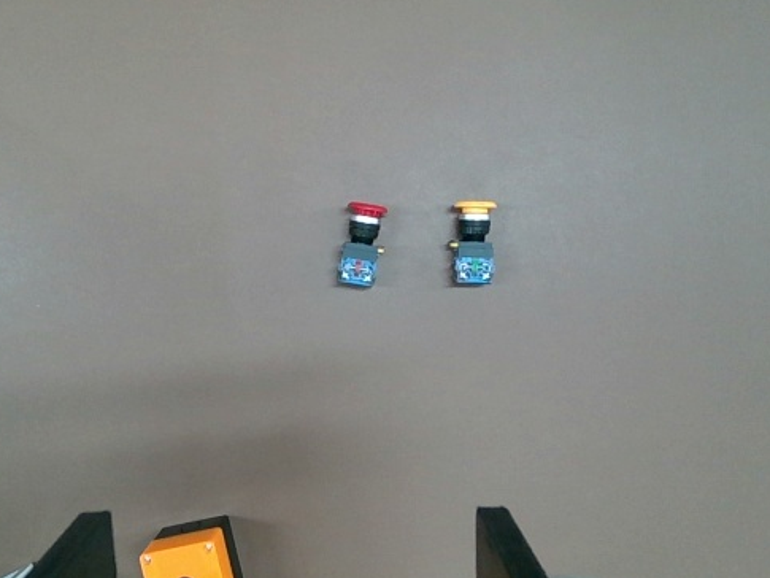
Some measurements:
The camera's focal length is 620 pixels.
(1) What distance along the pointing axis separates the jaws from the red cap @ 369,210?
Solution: 41.8cm
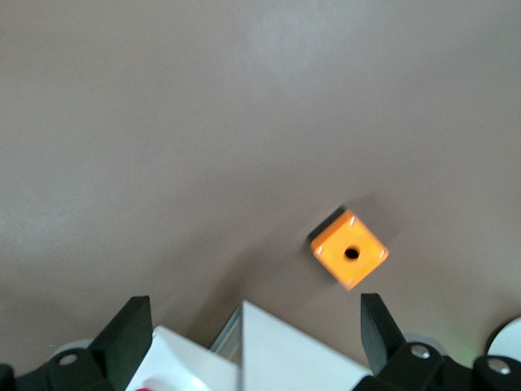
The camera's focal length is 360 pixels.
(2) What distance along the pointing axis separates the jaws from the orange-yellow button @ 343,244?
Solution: 30.5cm
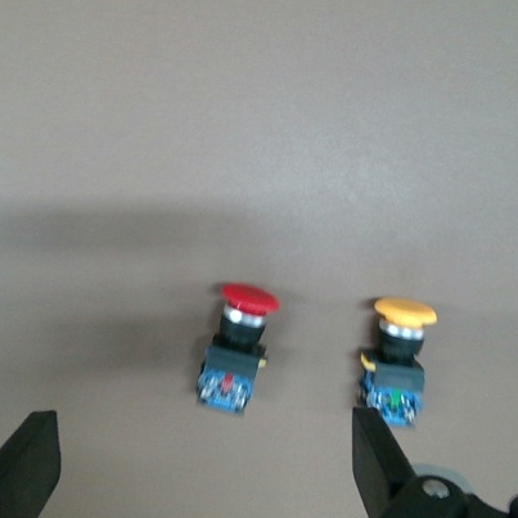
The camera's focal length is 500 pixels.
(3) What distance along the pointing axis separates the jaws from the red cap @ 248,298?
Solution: 14.4cm
